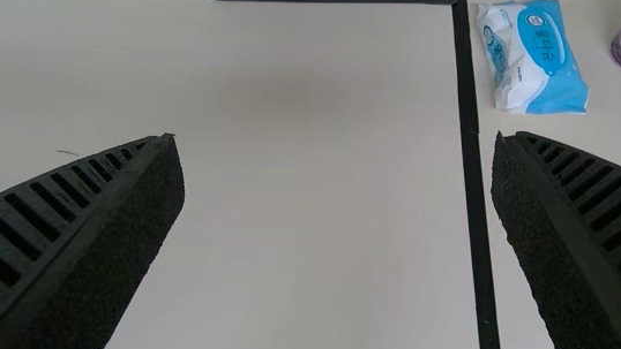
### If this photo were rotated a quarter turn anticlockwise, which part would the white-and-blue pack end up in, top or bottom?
top

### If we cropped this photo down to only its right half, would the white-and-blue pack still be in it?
yes

